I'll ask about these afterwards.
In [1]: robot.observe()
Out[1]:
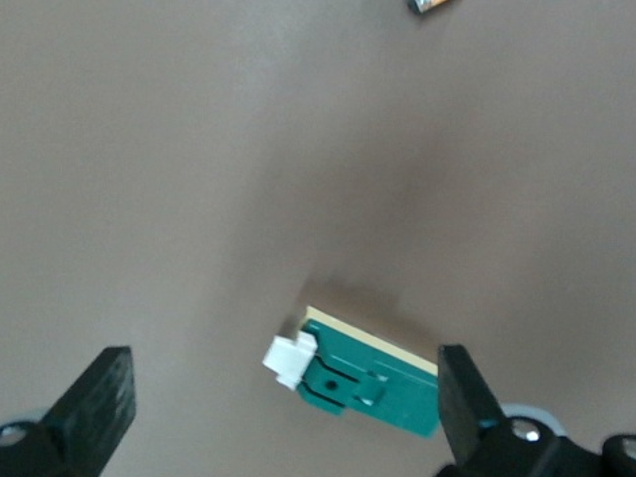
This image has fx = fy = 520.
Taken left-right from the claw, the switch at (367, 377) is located 0.04 m right.
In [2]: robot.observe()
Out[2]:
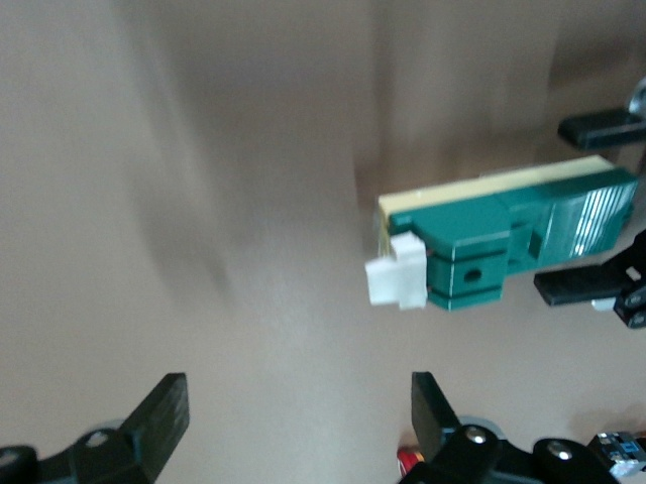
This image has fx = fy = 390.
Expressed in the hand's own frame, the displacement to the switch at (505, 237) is 0.09 m right, 0.06 m up and 0.01 m forward.
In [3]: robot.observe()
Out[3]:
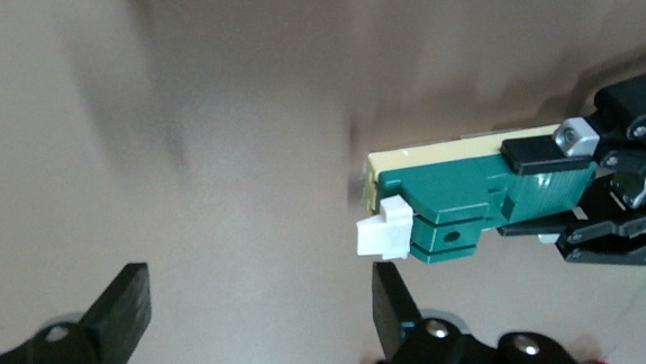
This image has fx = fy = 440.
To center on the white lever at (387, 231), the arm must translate right.
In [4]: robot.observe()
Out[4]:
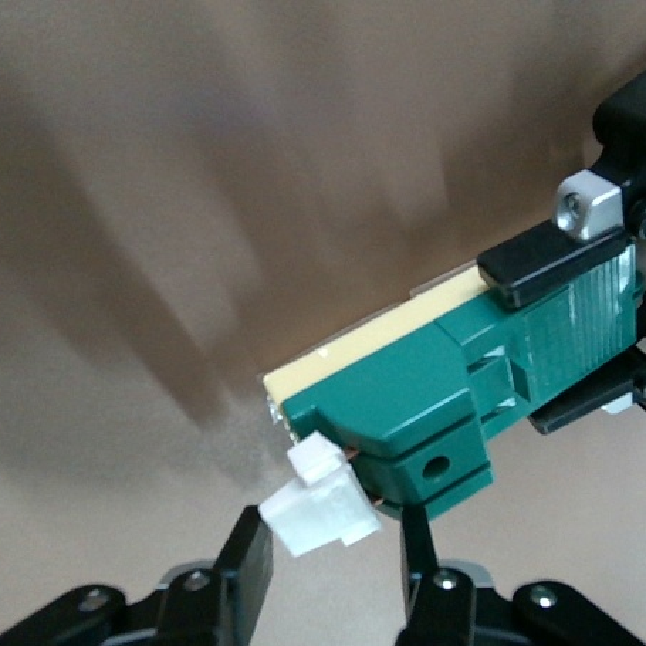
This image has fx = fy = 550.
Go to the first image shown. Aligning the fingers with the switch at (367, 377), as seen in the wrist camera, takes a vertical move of 0.10 m down.
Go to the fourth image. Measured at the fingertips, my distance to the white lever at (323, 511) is 0.02 m.
